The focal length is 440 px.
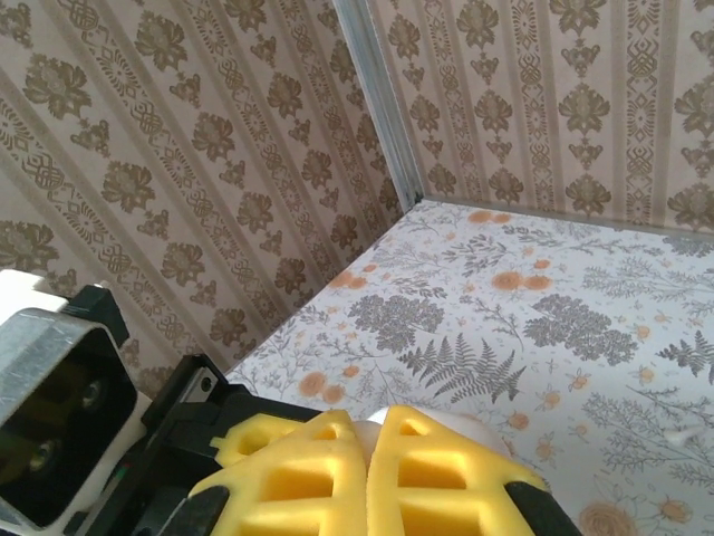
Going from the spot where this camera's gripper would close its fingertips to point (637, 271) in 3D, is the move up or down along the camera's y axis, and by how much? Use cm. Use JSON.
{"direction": "up", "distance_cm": 3.0}

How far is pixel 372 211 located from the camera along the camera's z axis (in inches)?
35.32

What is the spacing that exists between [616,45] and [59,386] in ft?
2.110

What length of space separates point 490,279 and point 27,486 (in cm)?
59.2

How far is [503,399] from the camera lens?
1.553 feet

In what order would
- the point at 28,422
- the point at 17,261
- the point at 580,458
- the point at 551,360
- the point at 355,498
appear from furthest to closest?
the point at 17,261 → the point at 551,360 → the point at 580,458 → the point at 28,422 → the point at 355,498

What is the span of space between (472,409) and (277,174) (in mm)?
481

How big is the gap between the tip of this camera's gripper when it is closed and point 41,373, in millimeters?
77

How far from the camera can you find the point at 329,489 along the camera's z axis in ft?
0.237

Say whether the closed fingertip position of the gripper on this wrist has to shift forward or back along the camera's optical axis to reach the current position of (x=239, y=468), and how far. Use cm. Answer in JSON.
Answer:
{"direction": "back", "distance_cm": 2.5}

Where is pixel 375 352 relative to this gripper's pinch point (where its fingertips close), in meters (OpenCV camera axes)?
(0.019, 0.080, 0.503)

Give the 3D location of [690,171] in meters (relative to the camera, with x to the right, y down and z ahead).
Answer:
(0.423, -0.123, 0.552)

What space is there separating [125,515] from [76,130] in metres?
0.549

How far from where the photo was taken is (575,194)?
0.687 m

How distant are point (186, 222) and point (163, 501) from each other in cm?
57.1

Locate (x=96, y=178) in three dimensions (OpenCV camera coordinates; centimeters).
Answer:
(-34.2, -11.6, 55.9)

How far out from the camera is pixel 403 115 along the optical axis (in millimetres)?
841

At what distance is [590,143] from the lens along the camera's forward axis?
619 millimetres

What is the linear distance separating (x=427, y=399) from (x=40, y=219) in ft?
1.698

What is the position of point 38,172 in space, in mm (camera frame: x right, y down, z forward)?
(-387, -114, 518)

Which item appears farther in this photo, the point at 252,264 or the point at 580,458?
the point at 252,264

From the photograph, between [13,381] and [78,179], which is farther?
[78,179]

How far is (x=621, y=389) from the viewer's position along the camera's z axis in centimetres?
43.6

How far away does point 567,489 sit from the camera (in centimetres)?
38.2

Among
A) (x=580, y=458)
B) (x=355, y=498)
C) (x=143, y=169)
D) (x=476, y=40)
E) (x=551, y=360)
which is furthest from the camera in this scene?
(x=476, y=40)

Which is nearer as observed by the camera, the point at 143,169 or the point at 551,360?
the point at 551,360

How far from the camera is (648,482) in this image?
0.365 metres
